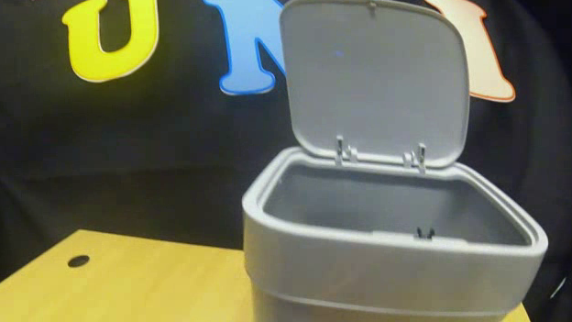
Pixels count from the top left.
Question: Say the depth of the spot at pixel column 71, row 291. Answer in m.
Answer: 0.361

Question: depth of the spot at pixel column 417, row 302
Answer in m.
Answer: 0.119

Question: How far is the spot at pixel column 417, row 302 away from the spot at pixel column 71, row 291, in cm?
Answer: 53.3

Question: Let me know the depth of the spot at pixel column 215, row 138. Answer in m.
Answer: 0.570

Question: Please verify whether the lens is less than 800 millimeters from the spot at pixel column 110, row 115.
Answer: yes

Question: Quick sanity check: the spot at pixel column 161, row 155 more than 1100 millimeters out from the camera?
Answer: no

